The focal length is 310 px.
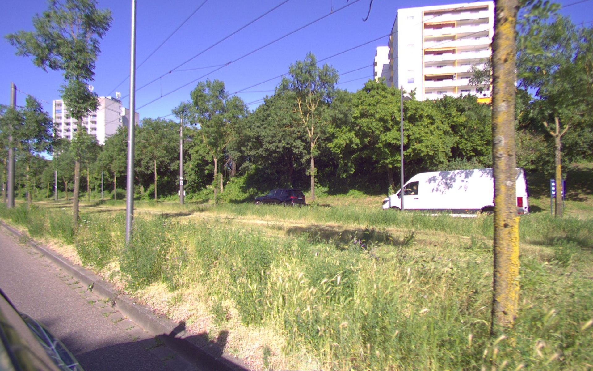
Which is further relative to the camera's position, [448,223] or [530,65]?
[448,223]

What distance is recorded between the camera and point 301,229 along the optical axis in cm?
982

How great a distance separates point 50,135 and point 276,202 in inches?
490

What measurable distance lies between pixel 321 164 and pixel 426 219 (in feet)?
94.3

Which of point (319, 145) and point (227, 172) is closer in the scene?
point (319, 145)

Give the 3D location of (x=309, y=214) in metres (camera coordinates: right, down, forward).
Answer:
(0.76, 1.28, 13.70)

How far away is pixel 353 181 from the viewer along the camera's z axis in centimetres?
3346

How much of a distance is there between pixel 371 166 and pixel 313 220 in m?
24.2

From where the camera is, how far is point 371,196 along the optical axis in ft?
97.9

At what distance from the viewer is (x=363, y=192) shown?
3100 cm

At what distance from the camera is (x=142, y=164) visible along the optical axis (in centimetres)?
4533

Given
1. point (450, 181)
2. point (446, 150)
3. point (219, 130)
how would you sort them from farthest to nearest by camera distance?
point (446, 150), point (219, 130), point (450, 181)

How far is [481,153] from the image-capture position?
29057 mm

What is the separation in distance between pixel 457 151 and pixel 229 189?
29310 millimetres

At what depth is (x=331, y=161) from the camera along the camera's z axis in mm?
37906

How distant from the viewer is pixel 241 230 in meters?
10.6

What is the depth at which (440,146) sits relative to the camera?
2372 centimetres

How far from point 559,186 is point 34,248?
16.4m

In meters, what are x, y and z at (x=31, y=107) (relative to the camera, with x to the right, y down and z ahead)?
(-13.13, -3.77, 15.54)

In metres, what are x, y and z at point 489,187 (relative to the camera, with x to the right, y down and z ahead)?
(8.97, 0.13, 13.96)

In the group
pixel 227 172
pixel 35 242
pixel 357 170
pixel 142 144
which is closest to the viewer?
pixel 35 242

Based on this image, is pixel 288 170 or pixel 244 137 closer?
pixel 244 137

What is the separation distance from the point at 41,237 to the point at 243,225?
19.2ft
